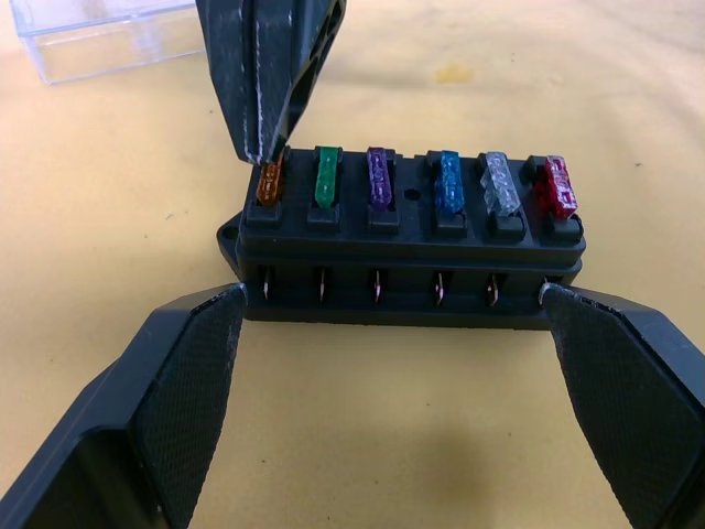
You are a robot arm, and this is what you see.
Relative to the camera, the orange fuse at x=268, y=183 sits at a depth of 12 cm.
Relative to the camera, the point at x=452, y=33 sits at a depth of 24 cm.
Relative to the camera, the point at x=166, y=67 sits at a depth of 20 cm.
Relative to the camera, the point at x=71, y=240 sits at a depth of 14 cm.
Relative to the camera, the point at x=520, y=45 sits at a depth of 23 cm.
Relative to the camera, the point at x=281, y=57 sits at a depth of 9 cm.
